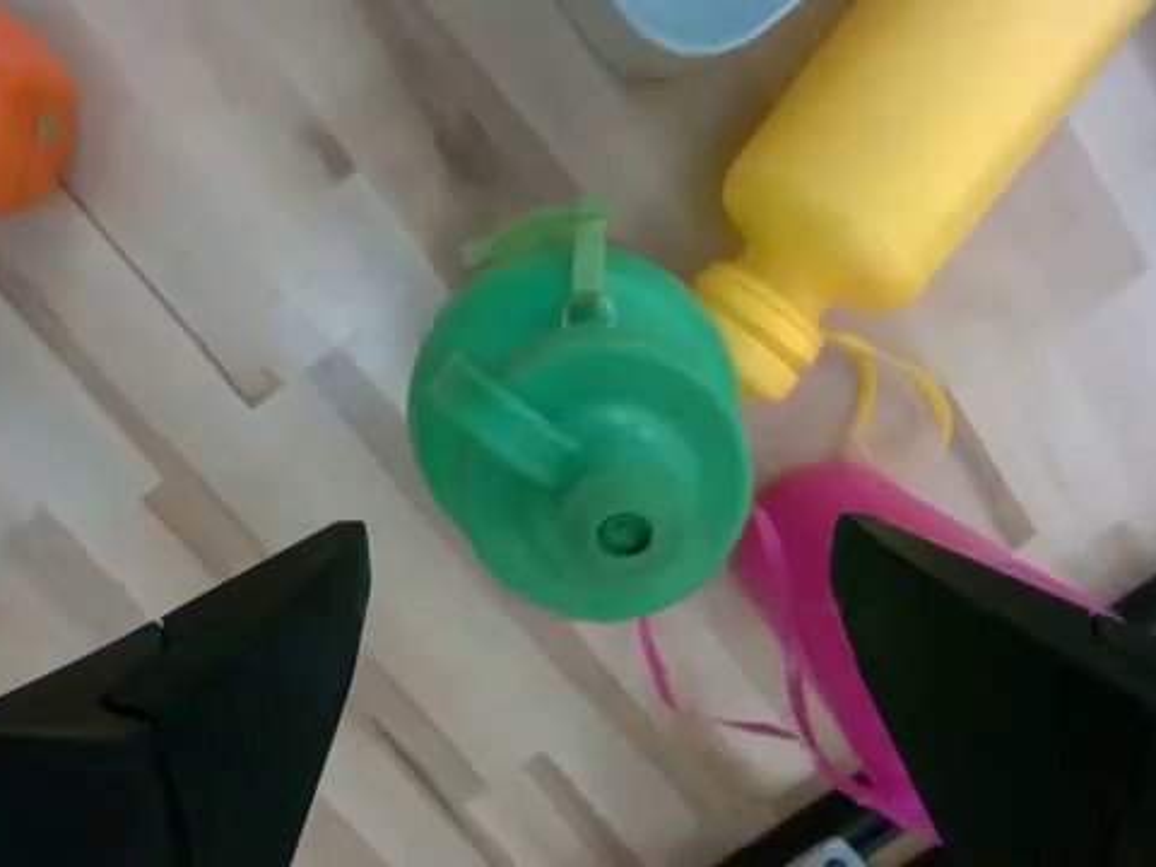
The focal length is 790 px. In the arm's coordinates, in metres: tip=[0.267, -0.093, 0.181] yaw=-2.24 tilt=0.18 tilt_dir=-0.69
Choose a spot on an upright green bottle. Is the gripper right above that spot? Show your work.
Upright green bottle: pixel (574, 446)
Going straight down, the gripper lands at: (623, 563)
Error right in the image ≈ -0.007 m
Error up in the image ≈ 0.016 m
Image right, in the arm's axes = (cos(yaw), sin(yaw)) = (cos(-2.24), sin(-2.24)) = (-0.620, -0.784)
Image up, in the arm's axes = (-sin(yaw), cos(yaw)) = (0.784, -0.620)
Move = error right × image right + error up × image up = -0.007 × (-0.620, -0.784) + 0.016 × (0.784, -0.620) = (0.017, -0.004) m
New position = tip + move = (0.267, -0.093) + (0.017, -0.004) = (0.284, -0.097) m
Distance to move = √(0.017² + (-0.004)²) = 0.017 m
Lined up (within 0.02 m)? 0.017 < 0.02, so yes
